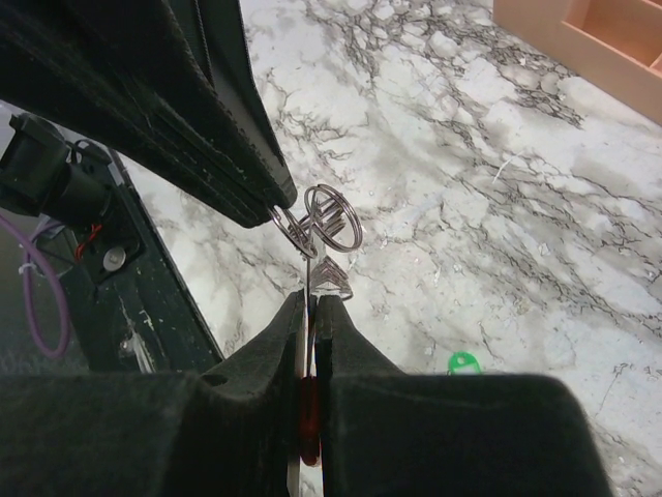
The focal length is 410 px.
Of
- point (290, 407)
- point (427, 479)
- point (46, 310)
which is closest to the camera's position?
point (427, 479)

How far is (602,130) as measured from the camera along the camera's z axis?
342 millimetres

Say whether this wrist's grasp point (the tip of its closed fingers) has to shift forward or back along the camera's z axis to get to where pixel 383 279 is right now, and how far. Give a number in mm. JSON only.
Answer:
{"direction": "forward", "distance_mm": 207}

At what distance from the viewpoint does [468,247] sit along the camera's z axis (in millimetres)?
343

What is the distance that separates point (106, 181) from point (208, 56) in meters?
0.49

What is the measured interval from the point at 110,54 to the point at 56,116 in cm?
1.4

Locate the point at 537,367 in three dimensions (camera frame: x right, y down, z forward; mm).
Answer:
(151, 86, 297)

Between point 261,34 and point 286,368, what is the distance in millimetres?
533

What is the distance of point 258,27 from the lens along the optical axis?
1.712 feet

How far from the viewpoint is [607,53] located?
0.33m

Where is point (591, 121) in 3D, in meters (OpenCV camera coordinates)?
(0.223, -0.111, 0.348)

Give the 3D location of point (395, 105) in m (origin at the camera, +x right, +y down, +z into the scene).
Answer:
(0.064, -0.148, 0.415)

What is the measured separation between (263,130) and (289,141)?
35.6cm

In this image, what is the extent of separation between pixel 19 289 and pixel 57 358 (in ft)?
0.40

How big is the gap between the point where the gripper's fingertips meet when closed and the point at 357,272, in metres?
0.22

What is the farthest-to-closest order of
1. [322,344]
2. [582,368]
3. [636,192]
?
[636,192], [582,368], [322,344]

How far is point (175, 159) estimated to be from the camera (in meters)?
0.08

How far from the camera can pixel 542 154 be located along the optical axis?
351 millimetres

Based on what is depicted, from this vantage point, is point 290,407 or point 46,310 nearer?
point 290,407

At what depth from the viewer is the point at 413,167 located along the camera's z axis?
0.39 m

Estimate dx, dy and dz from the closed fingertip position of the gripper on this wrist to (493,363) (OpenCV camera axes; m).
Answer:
(0.129, 0.068, 0.158)

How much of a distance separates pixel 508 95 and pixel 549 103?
0.04 meters

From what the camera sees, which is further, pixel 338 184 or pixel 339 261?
pixel 338 184

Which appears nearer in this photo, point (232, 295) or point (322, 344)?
point (322, 344)

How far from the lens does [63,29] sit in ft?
0.18

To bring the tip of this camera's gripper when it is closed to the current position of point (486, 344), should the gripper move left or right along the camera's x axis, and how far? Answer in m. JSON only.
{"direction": "right", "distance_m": 0.125}

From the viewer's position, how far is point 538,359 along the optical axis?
11.76 inches
